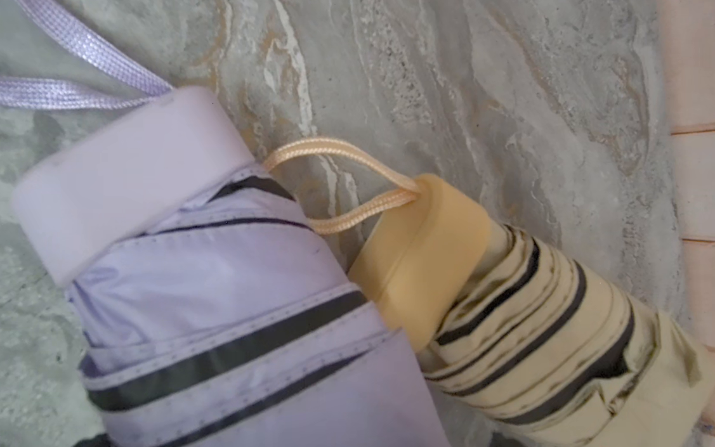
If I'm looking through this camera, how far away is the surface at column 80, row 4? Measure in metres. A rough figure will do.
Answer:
0.10 metres from the camera.
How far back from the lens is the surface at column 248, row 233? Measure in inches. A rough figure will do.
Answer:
4 inches or so.
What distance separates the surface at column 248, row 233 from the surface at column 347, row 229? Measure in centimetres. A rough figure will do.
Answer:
Just about 6 centimetres.
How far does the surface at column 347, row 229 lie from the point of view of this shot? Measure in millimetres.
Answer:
148 millimetres or so.
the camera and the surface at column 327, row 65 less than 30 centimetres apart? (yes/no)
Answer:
yes
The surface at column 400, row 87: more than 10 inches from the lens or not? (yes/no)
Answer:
no
